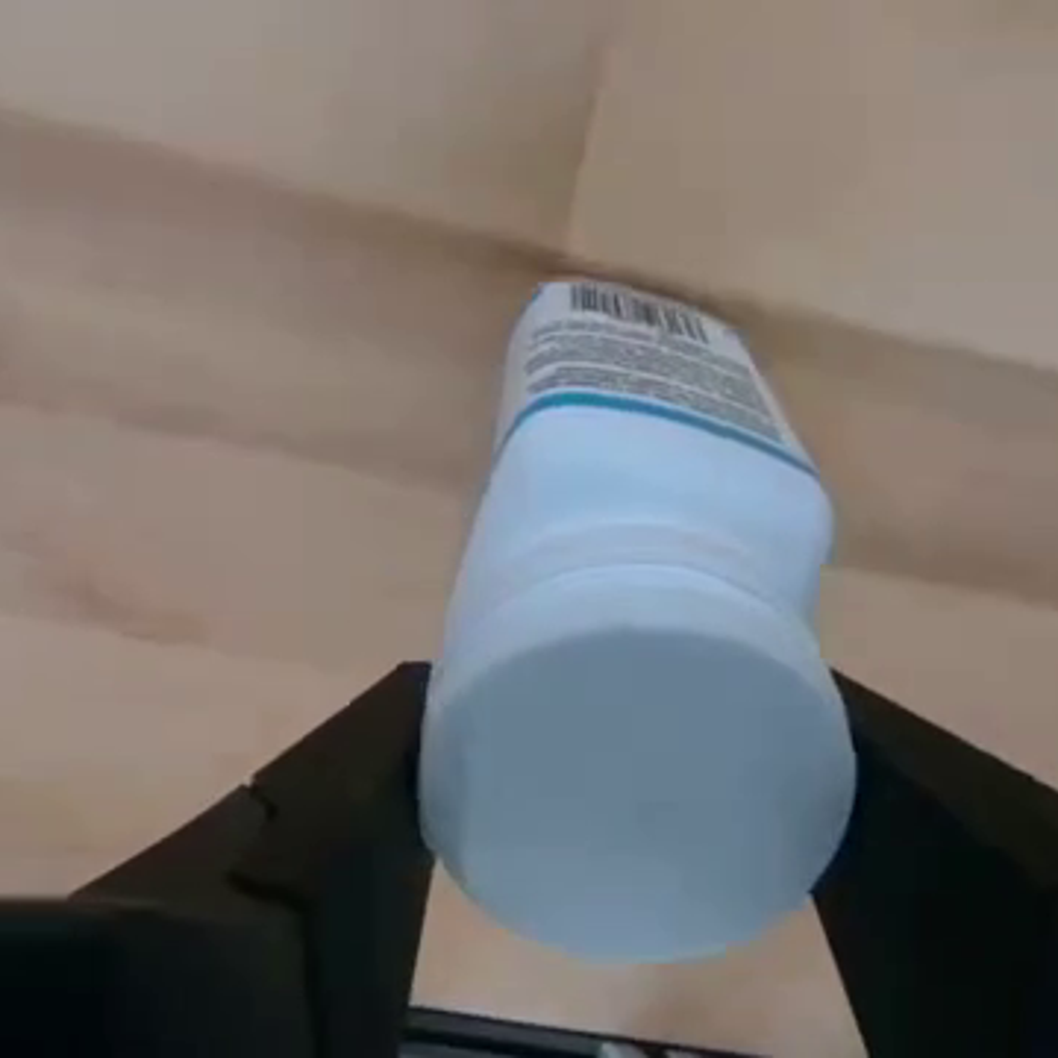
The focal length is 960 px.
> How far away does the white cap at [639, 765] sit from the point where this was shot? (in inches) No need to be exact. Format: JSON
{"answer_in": 3}
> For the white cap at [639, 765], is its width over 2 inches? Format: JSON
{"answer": false}
